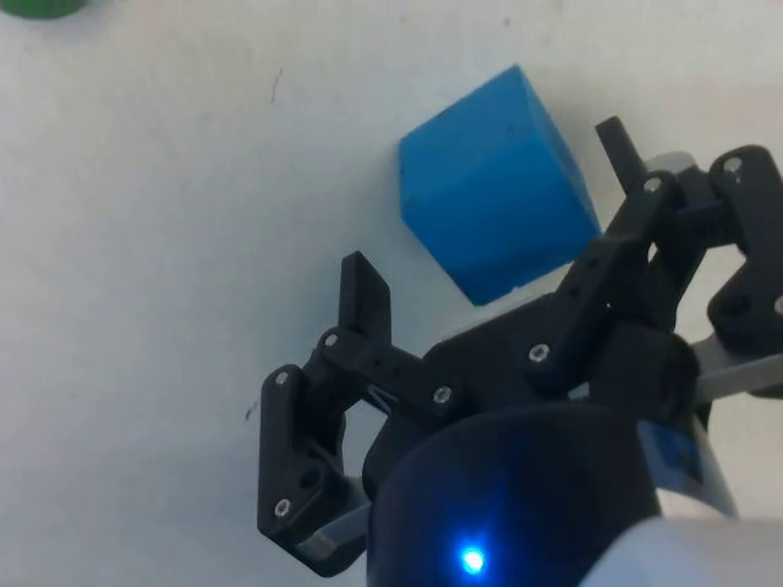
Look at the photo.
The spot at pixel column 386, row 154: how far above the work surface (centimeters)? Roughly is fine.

0

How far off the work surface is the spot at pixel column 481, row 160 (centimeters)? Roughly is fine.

5

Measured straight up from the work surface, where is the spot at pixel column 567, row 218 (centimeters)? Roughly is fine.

5

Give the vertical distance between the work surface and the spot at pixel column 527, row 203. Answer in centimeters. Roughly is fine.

5

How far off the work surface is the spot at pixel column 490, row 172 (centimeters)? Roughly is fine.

5

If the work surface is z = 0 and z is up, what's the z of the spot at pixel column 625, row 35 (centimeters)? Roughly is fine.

0

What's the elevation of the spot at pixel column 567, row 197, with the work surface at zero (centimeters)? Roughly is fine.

5

